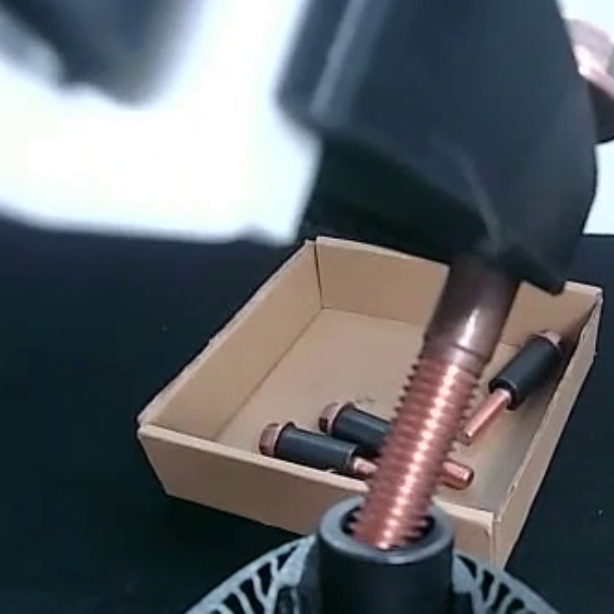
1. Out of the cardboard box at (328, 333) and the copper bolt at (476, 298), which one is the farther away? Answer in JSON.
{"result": "cardboard box"}
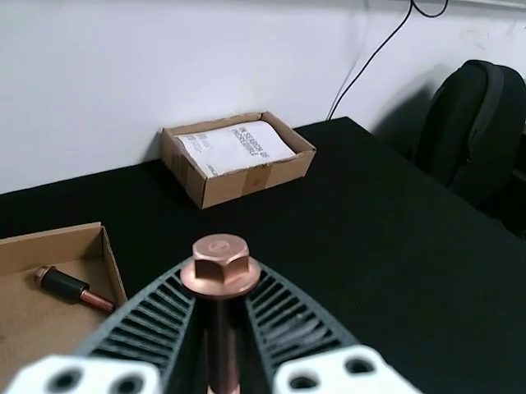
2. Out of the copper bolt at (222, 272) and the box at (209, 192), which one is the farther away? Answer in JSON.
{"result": "box"}
